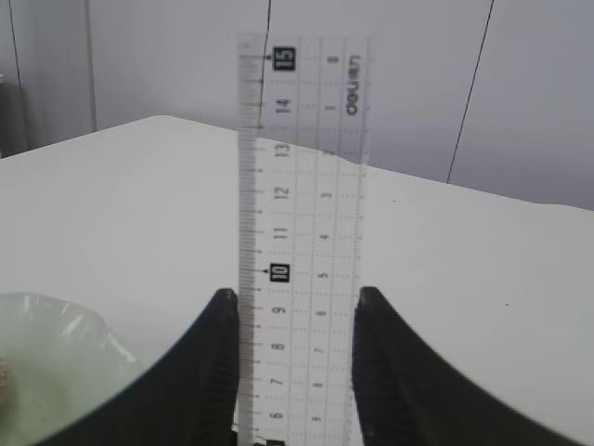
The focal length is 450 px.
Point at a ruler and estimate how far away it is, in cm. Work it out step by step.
Location: (303, 232)
Edges: (240, 236), (360, 237)
Size in the image = sqrt((360 - 240)**2 + (237 - 236)**2) = 120 px
Physical size ~ 2.9 cm
Distance from the camera = focal length * physical size / size in the image = 450 * 2.9 / 120 = 10.9 cm
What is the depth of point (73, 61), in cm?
116.1
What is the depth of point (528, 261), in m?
0.56
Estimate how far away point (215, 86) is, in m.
1.00
